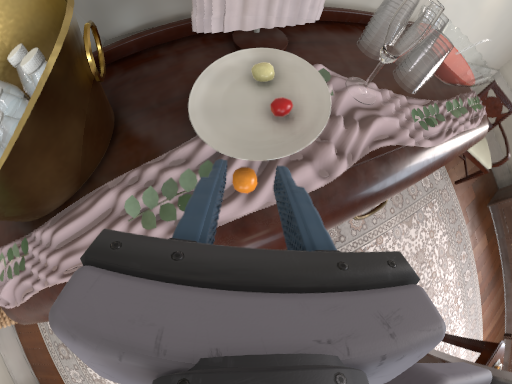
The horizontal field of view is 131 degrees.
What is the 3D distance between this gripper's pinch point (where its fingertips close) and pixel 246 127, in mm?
108

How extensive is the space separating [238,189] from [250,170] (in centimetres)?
2.8

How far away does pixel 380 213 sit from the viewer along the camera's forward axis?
1373 millimetres

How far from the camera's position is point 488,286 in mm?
1326

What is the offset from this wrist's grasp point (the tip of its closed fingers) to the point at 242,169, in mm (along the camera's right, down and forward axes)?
(-12, -11, 66)

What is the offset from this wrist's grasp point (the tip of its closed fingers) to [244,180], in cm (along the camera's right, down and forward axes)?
(-0.9, 0.2, 6.0)

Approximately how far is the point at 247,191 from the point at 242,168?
0.029 meters

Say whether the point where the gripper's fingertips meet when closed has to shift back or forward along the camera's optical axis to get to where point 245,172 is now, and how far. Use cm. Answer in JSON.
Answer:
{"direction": "forward", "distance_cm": 6.4}

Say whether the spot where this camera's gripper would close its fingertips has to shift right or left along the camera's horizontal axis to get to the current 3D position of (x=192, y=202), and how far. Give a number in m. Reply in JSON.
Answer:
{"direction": "left", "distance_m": 0.031}

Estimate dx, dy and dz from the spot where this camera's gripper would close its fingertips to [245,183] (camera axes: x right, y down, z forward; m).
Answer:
(-0.008, 0.006, 0.060)

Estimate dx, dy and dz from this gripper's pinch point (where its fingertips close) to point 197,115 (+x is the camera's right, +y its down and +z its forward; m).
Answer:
(-0.076, -0.089, 0.081)

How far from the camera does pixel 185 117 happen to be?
329 mm

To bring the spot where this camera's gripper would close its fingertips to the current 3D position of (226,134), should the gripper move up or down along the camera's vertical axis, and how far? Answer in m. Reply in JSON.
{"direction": "up", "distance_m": 0.059}

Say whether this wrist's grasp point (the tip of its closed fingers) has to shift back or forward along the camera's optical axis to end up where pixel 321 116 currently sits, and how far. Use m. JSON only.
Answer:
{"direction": "forward", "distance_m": 0.068}

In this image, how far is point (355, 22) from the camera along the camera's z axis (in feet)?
1.526

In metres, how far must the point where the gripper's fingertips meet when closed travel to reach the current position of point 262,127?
0.107

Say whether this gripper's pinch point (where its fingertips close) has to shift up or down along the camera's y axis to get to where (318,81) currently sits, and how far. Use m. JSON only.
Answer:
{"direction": "up", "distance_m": 0.144}

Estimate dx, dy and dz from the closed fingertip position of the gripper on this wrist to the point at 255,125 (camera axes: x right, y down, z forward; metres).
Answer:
(0.004, -0.073, 0.082)

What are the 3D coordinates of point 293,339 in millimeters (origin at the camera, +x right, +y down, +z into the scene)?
(9, 37, 47)

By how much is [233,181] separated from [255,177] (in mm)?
28
